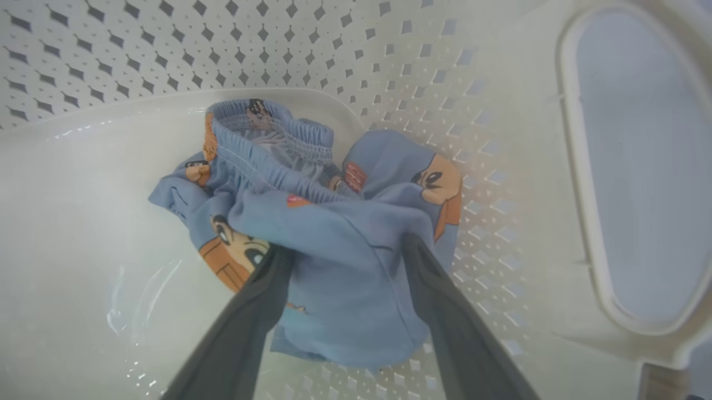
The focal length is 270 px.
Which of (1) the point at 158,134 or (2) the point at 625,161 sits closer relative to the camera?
(1) the point at 158,134

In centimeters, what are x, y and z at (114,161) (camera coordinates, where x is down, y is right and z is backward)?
(-1.8, -13.8, -15.0)

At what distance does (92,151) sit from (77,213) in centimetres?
3.7

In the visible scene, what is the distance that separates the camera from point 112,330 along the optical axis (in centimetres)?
14.7

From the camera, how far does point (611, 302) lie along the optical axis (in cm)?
24.0

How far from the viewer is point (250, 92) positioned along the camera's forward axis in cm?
15.5

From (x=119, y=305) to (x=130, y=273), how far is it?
0.75 inches

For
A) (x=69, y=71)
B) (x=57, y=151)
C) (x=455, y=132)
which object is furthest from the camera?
(x=455, y=132)

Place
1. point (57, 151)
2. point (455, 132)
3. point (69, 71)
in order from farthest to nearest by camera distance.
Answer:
point (455, 132), point (57, 151), point (69, 71)

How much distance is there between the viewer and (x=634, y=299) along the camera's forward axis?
0.25m

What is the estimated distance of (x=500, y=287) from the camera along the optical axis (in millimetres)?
210

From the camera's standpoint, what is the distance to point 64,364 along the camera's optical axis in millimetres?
139

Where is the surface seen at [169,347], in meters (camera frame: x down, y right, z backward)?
(0.090, -0.108, -0.154)

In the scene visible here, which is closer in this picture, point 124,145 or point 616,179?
point 124,145

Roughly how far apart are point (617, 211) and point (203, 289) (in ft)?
1.18

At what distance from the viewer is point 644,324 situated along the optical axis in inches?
9.80

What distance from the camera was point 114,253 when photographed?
151 millimetres

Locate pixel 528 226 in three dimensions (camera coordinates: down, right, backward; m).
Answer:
(0.027, 0.140, -0.217)

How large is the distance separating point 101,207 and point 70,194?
17 mm

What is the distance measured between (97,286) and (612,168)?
419 millimetres

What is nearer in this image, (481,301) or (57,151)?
(57,151)

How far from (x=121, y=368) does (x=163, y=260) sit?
0.06 meters

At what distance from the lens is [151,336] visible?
0.15 metres
